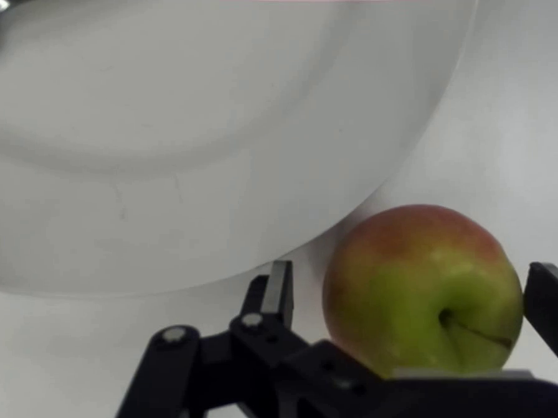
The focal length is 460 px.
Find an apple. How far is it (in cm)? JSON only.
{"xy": [424, 291], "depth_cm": 14.7}
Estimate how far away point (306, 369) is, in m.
0.093
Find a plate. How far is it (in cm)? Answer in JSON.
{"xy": [169, 131], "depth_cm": 17.6}
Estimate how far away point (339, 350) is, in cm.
10.0
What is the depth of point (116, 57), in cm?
16.9
